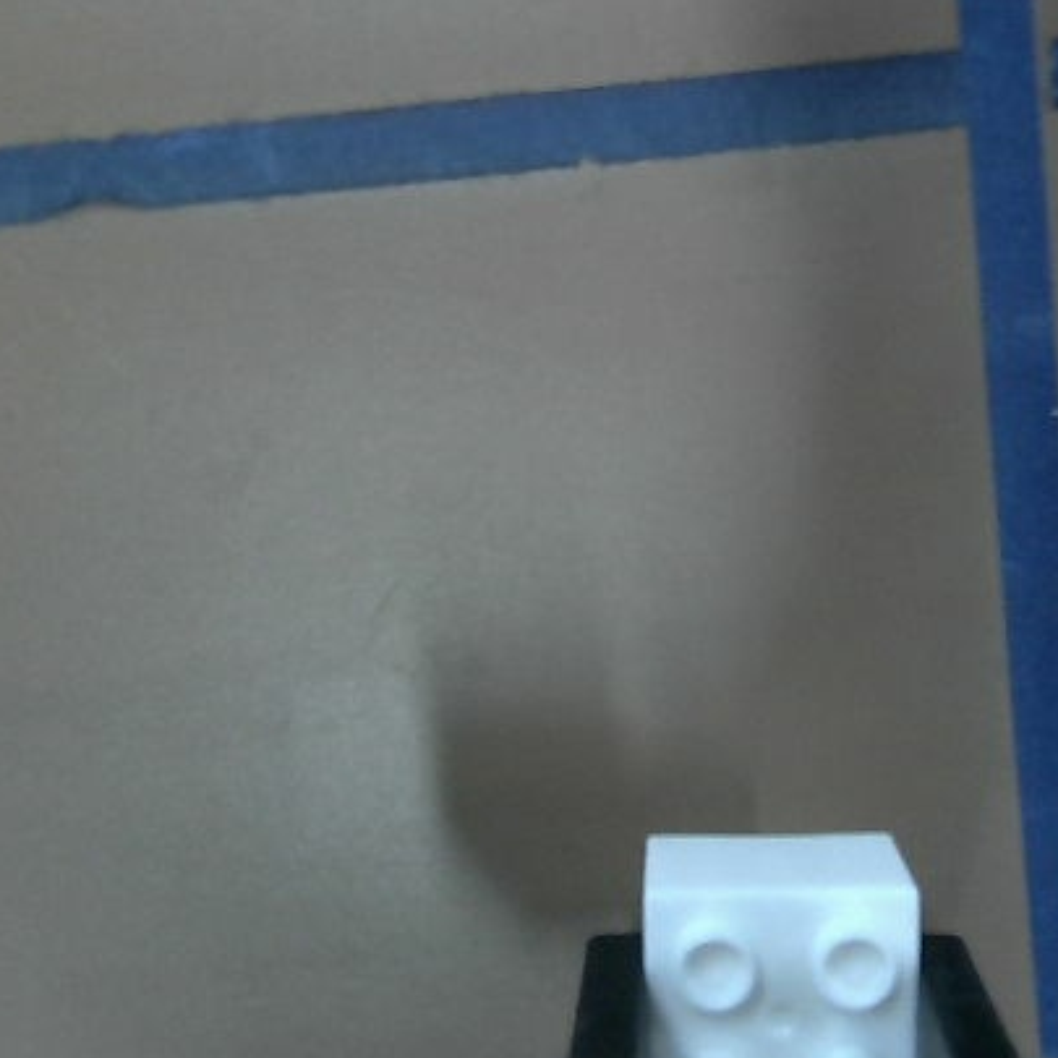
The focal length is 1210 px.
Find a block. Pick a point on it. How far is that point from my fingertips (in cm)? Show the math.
Where the fingertips would meet: pixel (787, 995), depth ≈ 16.0 cm
Block: pixel (777, 936), depth ≈ 14.2 cm
Ahead = object depth − fingertip depth = 14.2 − 16.0 = -1.8 cm
Right of the fingertips ≈ -0.3 cm
Down from the fingertips ≈ -1.3 cm
Distance = √(ahead² + right² + down²) = √((-1.8)² + (-0.3)² + (-1.3)²) = 2.2 cm
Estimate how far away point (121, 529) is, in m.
0.171
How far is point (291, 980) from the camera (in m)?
0.179
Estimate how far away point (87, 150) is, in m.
0.165
